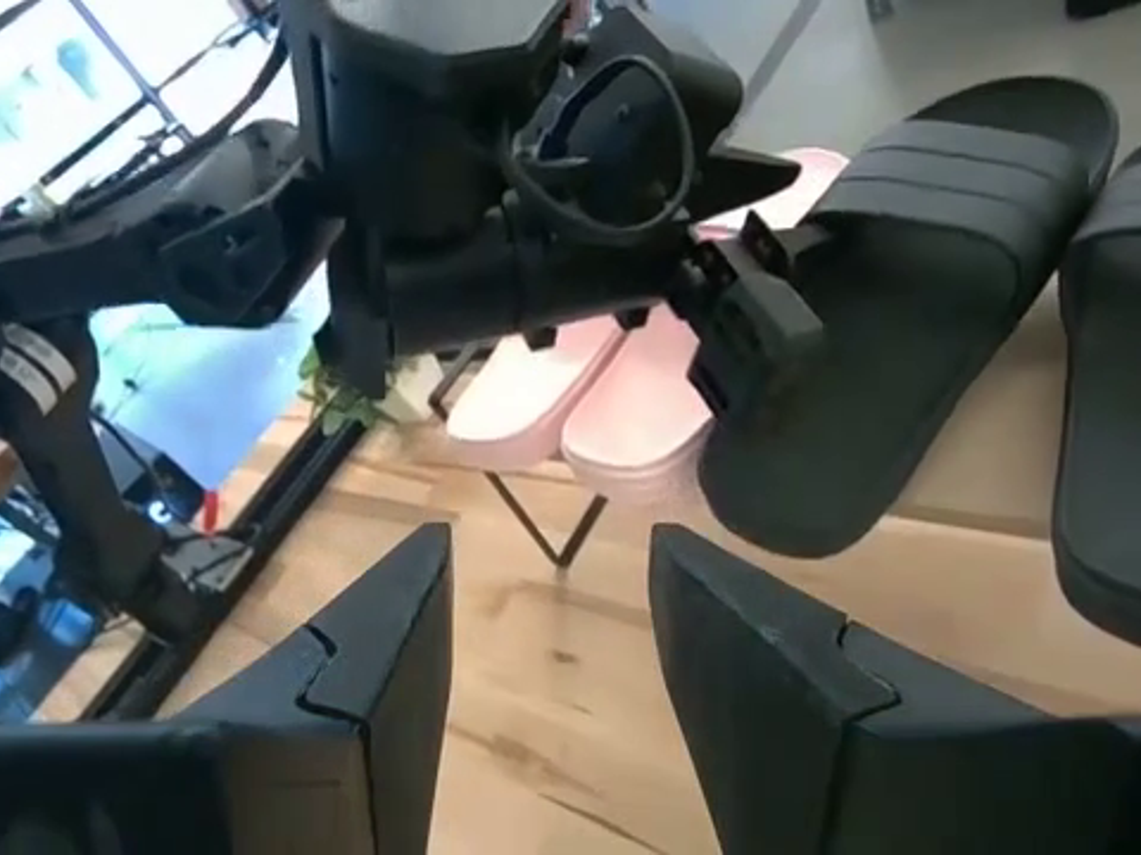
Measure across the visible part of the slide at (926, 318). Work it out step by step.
True span ~ 8.2 cm
Endpoints: (819, 244), (987, 361)
Span in the image = sqrt((987 - 819)**2 + (361 - 244)**2) = 205 px
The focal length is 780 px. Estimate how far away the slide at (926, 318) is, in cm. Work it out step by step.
Distance from the camera = focal length * true span / span in the image = 780 * 8.2 / 205 = 31.2 cm
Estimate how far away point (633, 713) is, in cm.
46.1
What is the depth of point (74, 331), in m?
0.453
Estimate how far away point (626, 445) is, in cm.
35.8
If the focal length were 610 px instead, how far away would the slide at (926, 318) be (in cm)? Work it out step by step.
Distance from the camera = focal length * true span / span in the image = 610 * 8.2 / 205 = 24.4 cm
